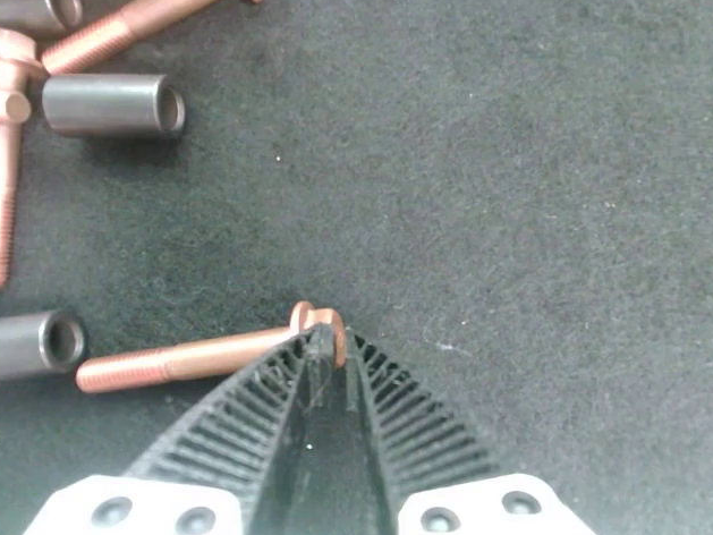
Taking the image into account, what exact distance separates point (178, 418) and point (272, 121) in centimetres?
9.2

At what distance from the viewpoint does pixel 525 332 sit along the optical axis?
0.138 meters

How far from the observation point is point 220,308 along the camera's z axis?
15.1 cm

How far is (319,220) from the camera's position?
5.89 inches

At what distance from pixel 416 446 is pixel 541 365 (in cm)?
5.8

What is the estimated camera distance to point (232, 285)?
15.1cm

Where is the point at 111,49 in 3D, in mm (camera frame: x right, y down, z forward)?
(-78, -70, 163)

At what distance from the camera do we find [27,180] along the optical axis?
0.164 metres

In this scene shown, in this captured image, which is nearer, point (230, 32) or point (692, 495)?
point (692, 495)

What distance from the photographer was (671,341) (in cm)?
13.3

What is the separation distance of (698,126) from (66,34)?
0.622 ft

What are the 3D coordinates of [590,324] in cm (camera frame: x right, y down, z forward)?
(6.1, 1.5, 13.6)

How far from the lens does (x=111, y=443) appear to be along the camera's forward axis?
0.151m

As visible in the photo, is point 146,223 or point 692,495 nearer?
point 692,495

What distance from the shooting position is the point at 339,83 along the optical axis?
6.02 inches

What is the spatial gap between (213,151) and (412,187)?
0.061 meters

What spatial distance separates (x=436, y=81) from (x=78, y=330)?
0.421ft

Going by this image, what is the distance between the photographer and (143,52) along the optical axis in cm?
16.4

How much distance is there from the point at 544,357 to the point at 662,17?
0.327ft

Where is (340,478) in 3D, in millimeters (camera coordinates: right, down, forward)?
(-4, 56, 139)
